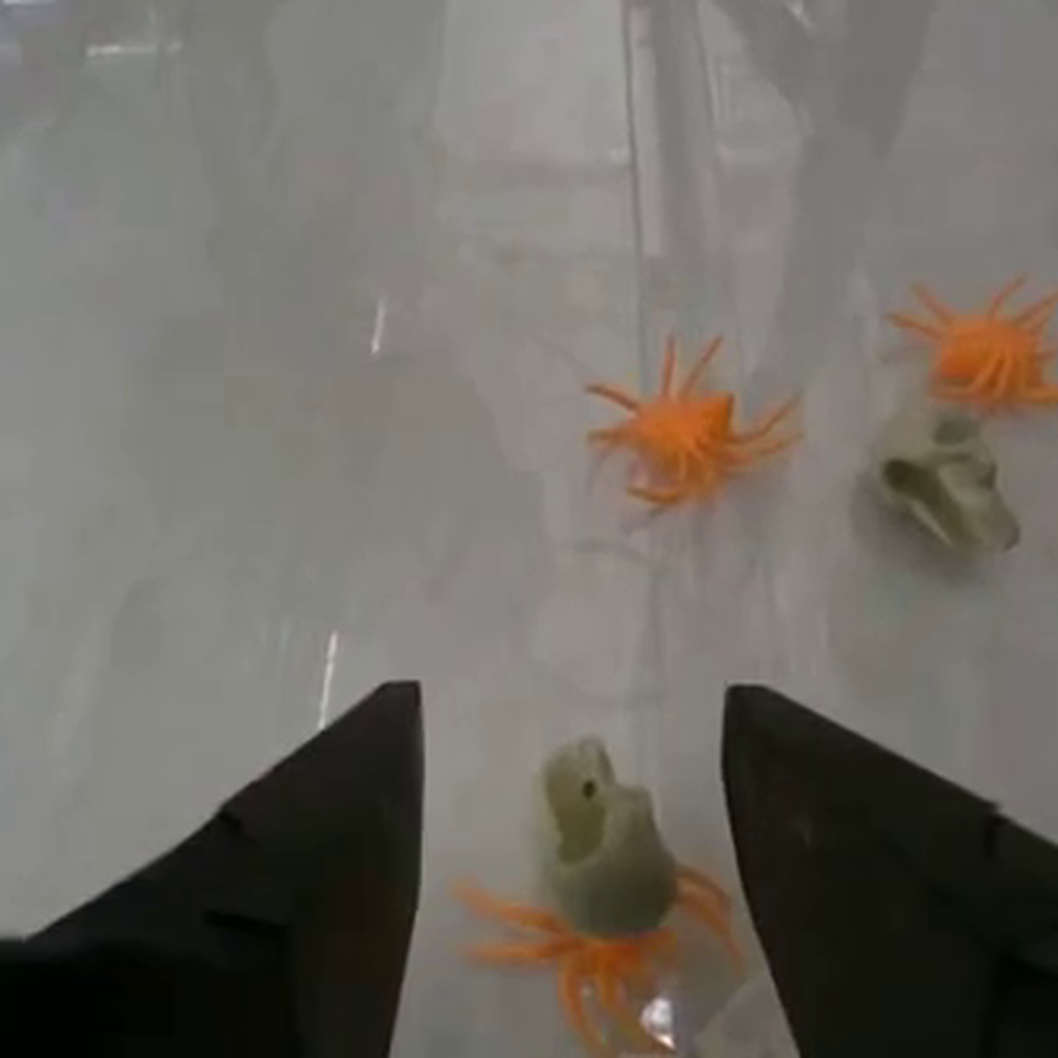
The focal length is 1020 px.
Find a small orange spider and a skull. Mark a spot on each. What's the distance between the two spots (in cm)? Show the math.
Small orange spider: at (606, 965), depth ≈ 12.1 cm
Skull: at (933, 458), depth ≈ 14.5 cm
Difference across the image ≈ 8.0 cm
Depth difference = 14.5 − 12.1 = 2.4 cm
Straight-line distance = √(difference across the image² + depth difference²) = √(8.0² + 2.4²) = 8.4 cm
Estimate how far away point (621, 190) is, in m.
0.196
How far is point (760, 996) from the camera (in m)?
0.118
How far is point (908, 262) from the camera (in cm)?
18.3
